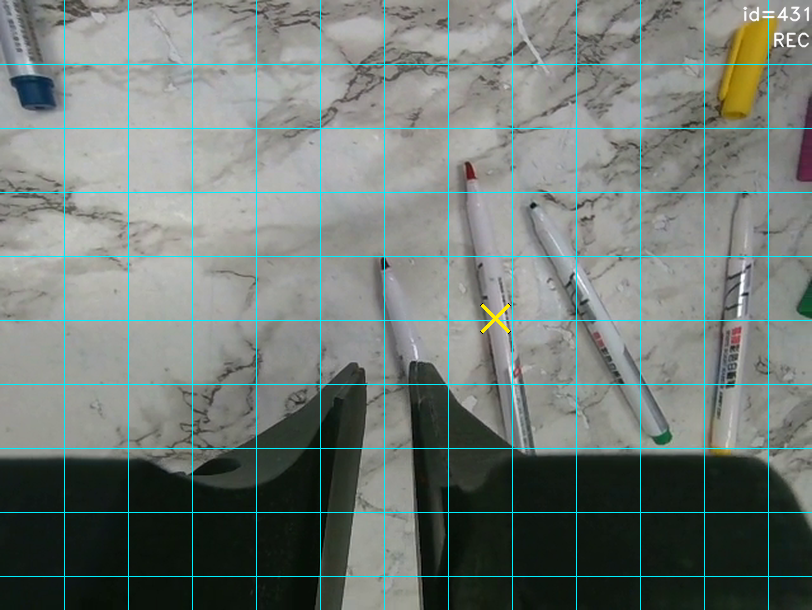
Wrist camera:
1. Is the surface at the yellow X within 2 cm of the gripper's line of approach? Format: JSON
{"value": false}
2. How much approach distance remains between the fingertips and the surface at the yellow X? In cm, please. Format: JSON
{"value_cm": 4}
